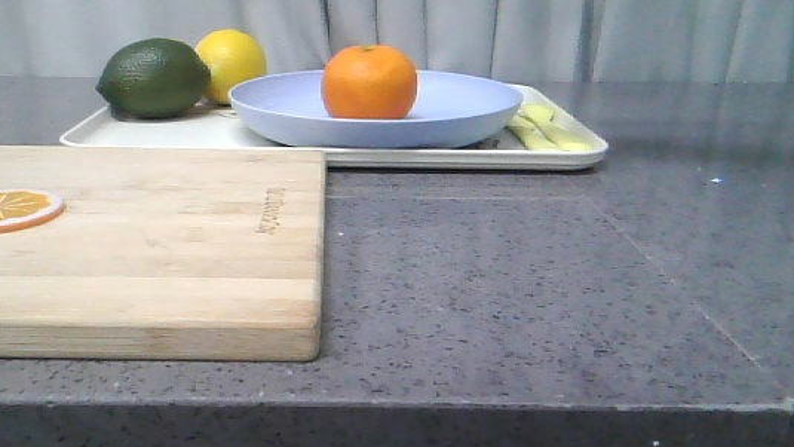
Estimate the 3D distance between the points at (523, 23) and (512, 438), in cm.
66.9
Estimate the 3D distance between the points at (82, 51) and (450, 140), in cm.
53.1
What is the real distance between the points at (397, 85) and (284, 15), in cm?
35.8
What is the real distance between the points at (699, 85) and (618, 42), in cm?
12.6
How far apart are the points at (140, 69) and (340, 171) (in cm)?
20.7
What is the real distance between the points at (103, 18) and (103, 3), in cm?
1.6
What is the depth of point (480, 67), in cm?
81.9
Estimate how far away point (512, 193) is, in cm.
47.9
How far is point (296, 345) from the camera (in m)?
0.26
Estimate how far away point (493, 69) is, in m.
0.82
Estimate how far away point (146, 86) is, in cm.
58.3
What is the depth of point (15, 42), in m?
0.82
